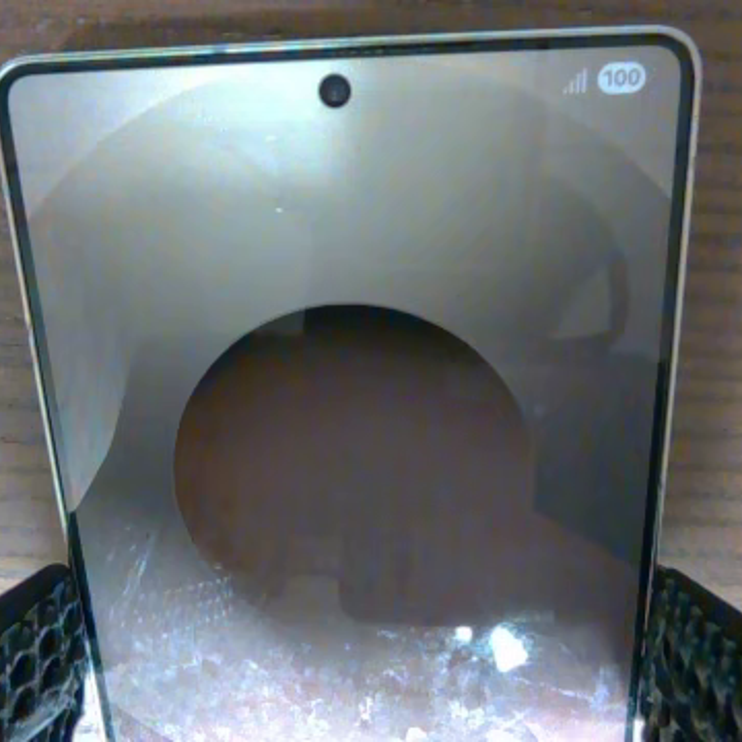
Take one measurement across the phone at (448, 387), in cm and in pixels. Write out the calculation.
Physical span: about 8.6 cm
Edges: (41, 398), (671, 382)
Span in the image = sqrt((671 - 41)^2 + (398 - 382)^2) = 630 px
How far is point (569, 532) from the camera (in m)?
0.093
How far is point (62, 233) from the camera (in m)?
0.084
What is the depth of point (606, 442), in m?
0.091
